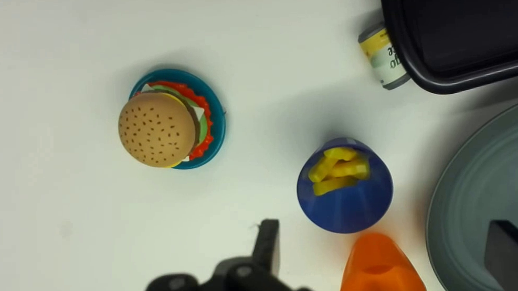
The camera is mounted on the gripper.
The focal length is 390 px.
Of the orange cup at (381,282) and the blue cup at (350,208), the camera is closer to the blue cup.
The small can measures 22 mm across.
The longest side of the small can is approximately 54 mm.
